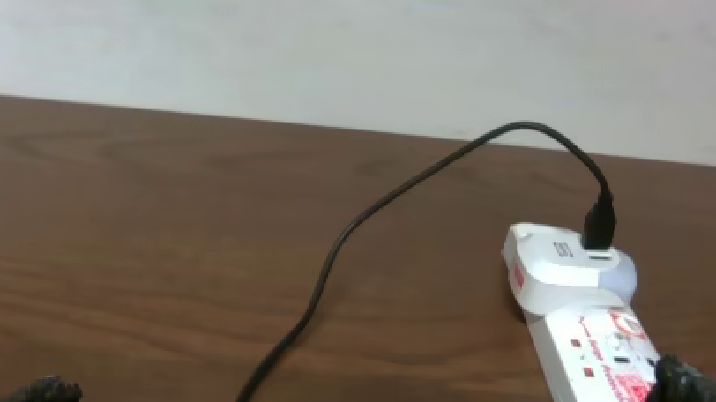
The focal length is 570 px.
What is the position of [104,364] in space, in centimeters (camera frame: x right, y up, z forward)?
(-13.8, -8.9, 30.5)

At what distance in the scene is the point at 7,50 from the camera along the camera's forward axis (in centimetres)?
58.3

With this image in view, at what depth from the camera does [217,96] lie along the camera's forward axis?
0.60 meters

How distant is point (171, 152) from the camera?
53.3 cm

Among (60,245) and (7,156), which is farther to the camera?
(7,156)

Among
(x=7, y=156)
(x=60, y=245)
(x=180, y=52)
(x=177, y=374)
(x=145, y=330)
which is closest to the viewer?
(x=177, y=374)

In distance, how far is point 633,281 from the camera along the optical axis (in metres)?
0.34

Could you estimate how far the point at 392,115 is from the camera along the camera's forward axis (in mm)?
615

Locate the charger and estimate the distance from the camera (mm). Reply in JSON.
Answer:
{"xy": [314, 291], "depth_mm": 377}

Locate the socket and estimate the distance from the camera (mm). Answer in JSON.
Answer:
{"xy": [596, 390], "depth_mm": 293}

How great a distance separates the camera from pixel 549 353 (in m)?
0.33

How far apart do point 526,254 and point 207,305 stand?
19.8cm

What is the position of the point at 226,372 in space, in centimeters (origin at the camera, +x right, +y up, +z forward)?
(-7.2, -9.4, 30.9)

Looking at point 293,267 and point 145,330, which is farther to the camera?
point 293,267

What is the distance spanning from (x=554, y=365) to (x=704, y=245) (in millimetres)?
242

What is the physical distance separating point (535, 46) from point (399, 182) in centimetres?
20.4

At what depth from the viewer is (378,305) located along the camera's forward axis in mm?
370

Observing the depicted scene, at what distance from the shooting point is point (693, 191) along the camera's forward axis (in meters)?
0.56

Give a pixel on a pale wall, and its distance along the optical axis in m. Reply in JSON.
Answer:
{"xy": [351, 6], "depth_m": 0.561}

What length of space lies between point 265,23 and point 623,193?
0.38 m
